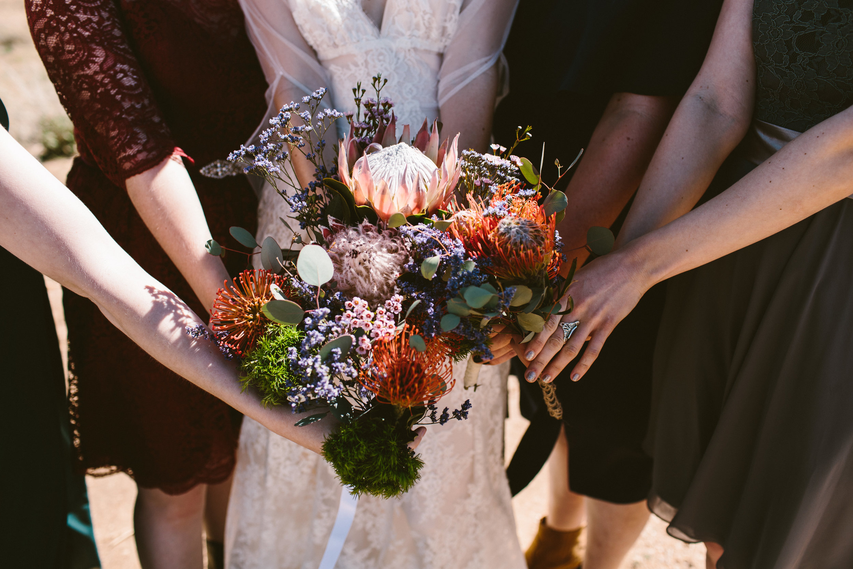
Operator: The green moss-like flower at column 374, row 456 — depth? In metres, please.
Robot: It's about 0.649 metres away.
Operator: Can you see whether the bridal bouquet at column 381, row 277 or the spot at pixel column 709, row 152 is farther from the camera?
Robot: Probably the spot at pixel column 709, row 152.
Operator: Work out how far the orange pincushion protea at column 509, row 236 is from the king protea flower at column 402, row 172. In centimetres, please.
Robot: Roughly 12.6 centimetres.
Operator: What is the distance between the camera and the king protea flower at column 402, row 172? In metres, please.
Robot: Maybe 0.655 metres.
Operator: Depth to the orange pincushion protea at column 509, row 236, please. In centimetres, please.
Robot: Its depth is about 62.3 centimetres.
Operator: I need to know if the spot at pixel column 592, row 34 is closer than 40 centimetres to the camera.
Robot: no
